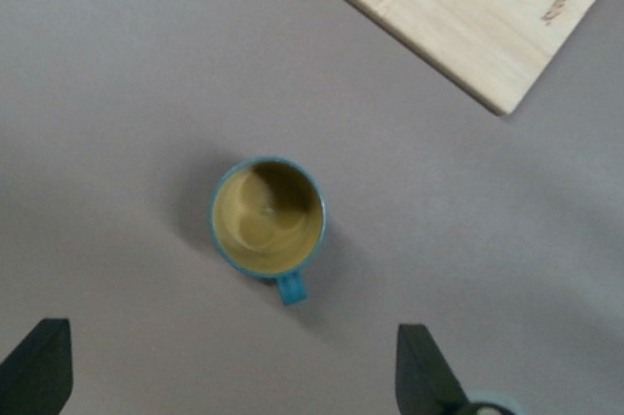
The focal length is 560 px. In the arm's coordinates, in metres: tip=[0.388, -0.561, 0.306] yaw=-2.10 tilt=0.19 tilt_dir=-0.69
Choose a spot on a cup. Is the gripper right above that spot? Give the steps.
Cup: pixel (267, 221)
Spot straight below the gripper: (248, 256)
Offset right in the image ≈ 0.017 m
Offset up in the image ≈ 0.026 m
Image right, in the arm's axes = (cos(yaw), sin(yaw)) = (cos(-2.10), sin(-2.10)) = (-0.505, -0.863)
Image up, in the arm's axes = (-sin(yaw), cos(yaw)) = (0.863, -0.505)
Move = offset right · image right + offset up · image up = 0.017 · (-0.505, -0.863) + 0.026 · (0.863, -0.505) = (0.014, -0.028) m
Goal = tip + move = (0.388, -0.561) + (0.014, -0.028) = (0.402, -0.589) m
Distance to move = √(0.014² + (-0.028)²) = 0.031 m
Lined up (within 0.02 m)? 0.031 ≥ 0.02, so no
